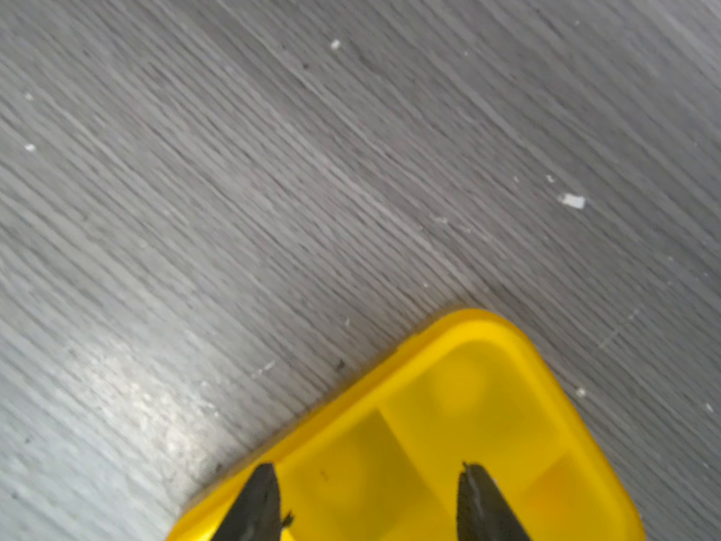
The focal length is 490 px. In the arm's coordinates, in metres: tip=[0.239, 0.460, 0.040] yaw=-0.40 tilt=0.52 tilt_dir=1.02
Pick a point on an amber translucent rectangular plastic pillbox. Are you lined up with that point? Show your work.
Amber translucent rectangular plastic pillbox: pixel (499, 425)
Where the gripper would land: (385, 460)
Error right in the image ≈ 0.026 m
Error up in the image ≈ 0.006 m
Image right, in the arm's axes = (cos(yaw), sin(yaw)) = (cos(-0.40), sin(-0.40)) = (0.921, -0.389)
Image up, in the arm's axes = (-sin(yaw), cos(yaw)) = (0.389, 0.921)
Move = error right · image right + error up · image up = 0.026 · (0.921, -0.389) + 0.006 · (0.389, 0.921) = (0.026, -0.005) m
Target = tip + move = (0.239, 0.460) + (0.026, -0.005) = (0.265, 0.455) m
Length of the move = √(0.026² + (-0.005)²) = 0.026 m
Lined up (within 0.02 m)? 0.026 ≥ 0.02, so no
